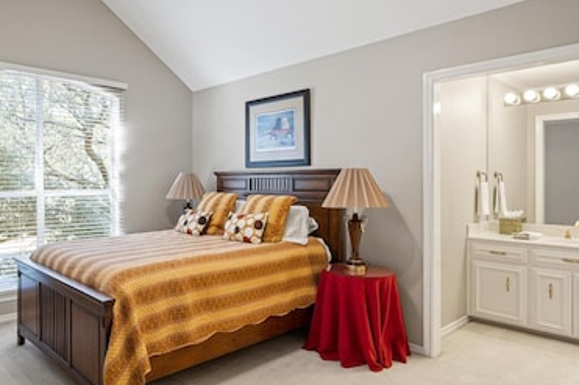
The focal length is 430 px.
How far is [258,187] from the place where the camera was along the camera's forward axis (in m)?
4.67

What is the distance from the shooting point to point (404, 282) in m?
3.70

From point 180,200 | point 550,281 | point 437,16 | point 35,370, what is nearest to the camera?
point 35,370

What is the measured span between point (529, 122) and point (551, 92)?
330mm

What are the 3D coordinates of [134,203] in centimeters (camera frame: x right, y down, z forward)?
(-184, 13, 485)

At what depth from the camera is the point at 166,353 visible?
2482 millimetres

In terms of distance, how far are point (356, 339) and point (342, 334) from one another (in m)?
0.11

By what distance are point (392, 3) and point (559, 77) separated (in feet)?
6.66

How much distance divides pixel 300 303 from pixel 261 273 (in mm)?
483

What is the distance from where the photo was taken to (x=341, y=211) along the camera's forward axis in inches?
158

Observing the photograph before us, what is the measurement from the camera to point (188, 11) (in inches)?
165

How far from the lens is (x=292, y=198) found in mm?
3976

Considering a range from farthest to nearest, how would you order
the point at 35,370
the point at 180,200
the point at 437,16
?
the point at 180,200, the point at 437,16, the point at 35,370

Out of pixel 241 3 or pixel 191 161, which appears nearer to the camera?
pixel 241 3

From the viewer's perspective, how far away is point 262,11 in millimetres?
3868

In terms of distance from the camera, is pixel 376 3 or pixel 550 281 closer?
pixel 376 3

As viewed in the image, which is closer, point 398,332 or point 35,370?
point 35,370

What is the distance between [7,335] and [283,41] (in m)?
3.62

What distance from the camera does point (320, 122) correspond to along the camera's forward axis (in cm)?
417

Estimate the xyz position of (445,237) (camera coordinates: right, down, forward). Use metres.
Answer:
(1.31, 0.39, 4.07)

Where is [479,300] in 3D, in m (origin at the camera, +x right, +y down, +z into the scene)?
(1.70, 0.99, 4.40)

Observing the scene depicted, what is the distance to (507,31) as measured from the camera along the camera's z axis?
316cm

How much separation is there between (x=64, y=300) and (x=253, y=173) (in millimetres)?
2547
